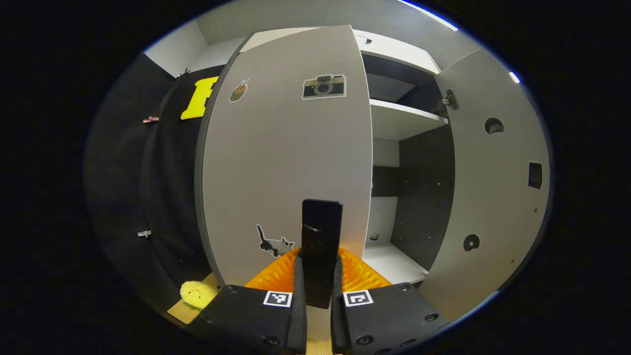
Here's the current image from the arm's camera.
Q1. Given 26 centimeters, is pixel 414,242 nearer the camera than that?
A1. no

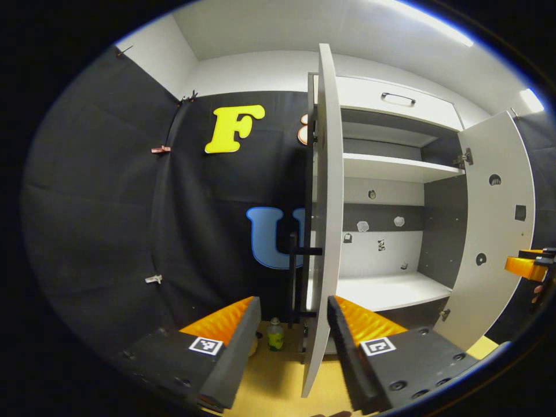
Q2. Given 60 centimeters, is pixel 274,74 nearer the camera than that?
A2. no

